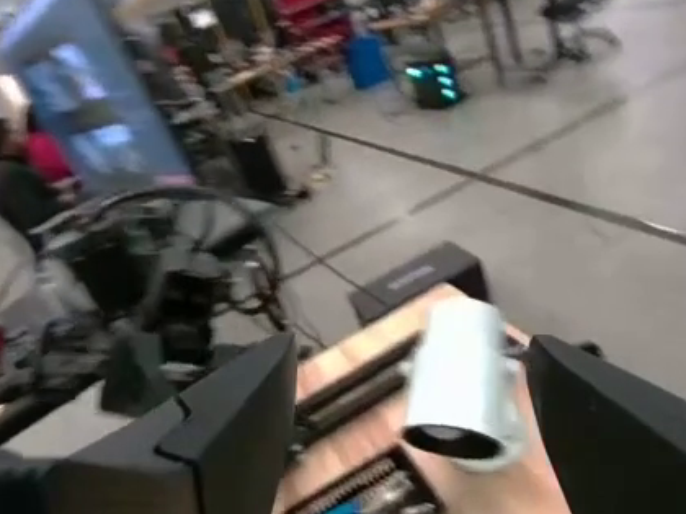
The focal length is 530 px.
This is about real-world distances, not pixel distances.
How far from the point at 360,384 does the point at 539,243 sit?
1.94 meters

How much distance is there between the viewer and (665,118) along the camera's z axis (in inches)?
122.74

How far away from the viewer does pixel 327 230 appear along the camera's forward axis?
11.350 ft

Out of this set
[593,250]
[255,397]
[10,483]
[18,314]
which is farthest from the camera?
[593,250]

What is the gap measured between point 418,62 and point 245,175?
1919 millimetres

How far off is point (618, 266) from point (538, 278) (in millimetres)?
319

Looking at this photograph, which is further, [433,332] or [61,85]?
[61,85]

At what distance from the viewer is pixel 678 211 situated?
2.30 metres

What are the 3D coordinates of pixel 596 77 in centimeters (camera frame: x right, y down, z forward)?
(202.9, -143.4, 414.0)

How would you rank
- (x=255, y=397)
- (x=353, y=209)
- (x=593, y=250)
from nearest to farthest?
(x=255, y=397) → (x=593, y=250) → (x=353, y=209)

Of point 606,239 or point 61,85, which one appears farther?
point 606,239

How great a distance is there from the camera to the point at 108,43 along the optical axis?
0.85 metres

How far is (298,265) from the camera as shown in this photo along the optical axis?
3.17 m

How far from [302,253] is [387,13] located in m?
3.17

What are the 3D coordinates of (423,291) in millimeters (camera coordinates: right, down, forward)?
(322, 136, 2089)

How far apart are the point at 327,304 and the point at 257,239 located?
58.78 inches

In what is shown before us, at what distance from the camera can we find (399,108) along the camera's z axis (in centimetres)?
538.4

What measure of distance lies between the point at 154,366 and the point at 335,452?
0.40 m

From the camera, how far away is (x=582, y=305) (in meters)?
2.00

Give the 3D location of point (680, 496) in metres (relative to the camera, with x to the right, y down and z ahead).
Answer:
(0.039, 0.028, 0.059)

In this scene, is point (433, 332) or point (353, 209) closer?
point (433, 332)

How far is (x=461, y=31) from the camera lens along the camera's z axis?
5.73 meters

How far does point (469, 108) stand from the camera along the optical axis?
4.60 metres
